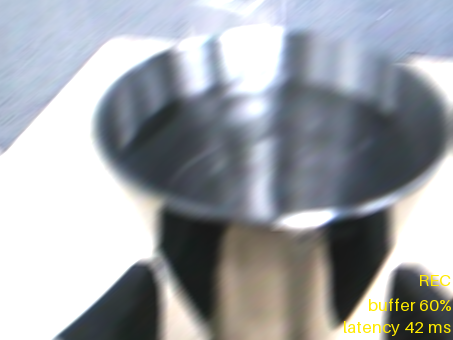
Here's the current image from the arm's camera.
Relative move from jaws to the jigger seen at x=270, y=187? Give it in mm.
1 to the left, then 33 up, then 15 back
